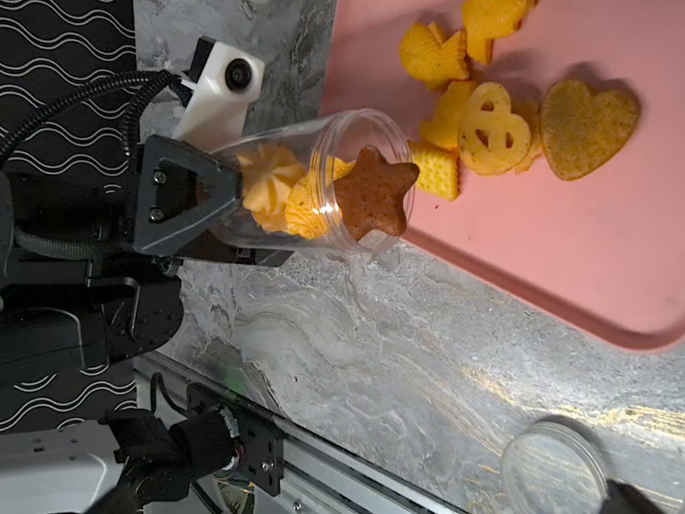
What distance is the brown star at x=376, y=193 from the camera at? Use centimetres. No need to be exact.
23 cm

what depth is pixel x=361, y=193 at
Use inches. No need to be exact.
9 in

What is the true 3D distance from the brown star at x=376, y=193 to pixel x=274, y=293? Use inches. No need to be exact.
12 in

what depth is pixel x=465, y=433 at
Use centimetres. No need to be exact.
34 cm

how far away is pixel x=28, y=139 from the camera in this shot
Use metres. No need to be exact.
0.68 m

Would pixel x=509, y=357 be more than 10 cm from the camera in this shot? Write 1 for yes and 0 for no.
1

